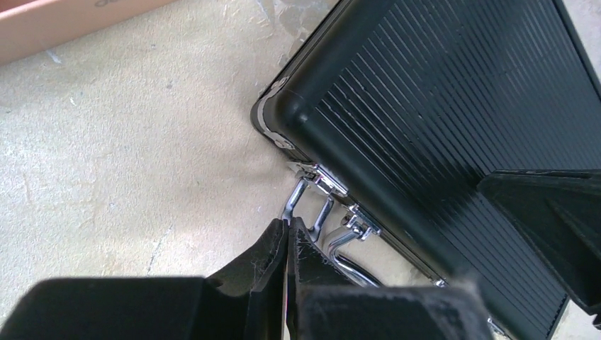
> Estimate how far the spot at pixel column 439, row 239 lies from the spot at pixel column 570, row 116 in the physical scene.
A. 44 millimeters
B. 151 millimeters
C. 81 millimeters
B. 151 millimeters
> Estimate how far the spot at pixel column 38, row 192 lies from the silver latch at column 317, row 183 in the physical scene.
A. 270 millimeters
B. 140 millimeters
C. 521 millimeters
B. 140 millimeters
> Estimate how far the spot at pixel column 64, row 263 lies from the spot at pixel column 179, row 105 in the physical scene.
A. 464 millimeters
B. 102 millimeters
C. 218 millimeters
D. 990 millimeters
B. 102 millimeters
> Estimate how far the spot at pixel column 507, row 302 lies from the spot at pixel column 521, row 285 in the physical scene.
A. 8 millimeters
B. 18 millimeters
B. 18 millimeters
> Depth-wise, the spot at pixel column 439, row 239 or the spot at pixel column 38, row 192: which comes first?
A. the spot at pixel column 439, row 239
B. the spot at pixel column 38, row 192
B. the spot at pixel column 38, row 192
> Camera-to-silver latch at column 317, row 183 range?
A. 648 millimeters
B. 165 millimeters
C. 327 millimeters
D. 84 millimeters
B. 165 millimeters
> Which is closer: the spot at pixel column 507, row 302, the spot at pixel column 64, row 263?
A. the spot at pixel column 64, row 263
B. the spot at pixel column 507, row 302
A. the spot at pixel column 64, row 263
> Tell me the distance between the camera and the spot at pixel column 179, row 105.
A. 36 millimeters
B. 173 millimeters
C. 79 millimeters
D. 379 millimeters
B. 173 millimeters
